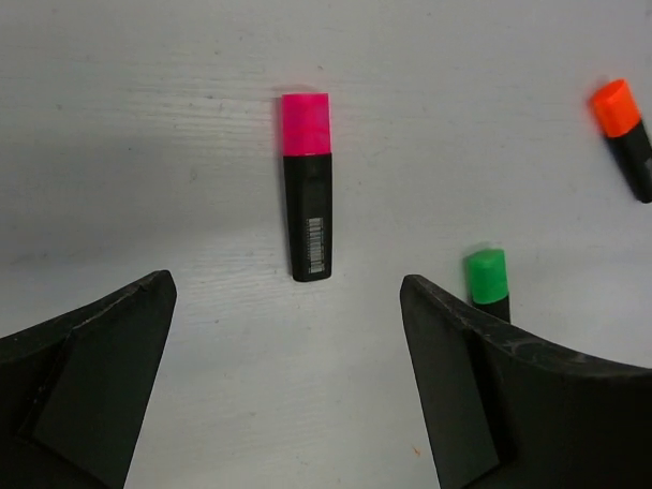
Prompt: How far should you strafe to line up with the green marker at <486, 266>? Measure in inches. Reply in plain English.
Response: In the left-right direction, the green marker at <486, 266> is displaced from the claw by 5.1 inches to the right.

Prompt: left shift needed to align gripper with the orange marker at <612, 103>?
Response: No.

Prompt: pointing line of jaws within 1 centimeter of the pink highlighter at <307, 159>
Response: No.

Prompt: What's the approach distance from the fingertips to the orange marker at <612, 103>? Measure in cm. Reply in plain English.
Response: The approach depth from the fingertips to the orange marker at <612, 103> is about 17.9 centimeters.

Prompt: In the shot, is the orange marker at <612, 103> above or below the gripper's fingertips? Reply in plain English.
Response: In the shot, the orange marker at <612, 103> is above the gripper's fingertips.

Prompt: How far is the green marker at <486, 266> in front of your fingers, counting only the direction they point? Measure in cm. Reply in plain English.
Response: The forward offset of the green marker at <486, 266> from the gripper's fingertips along the approach axis is 8.3 centimeters.

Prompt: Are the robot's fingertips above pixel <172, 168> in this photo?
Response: No.

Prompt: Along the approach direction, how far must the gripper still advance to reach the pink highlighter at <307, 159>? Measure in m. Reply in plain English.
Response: The approach-axis offset between the TCP and the pink highlighter at <307, 159> is 0.094 meters.

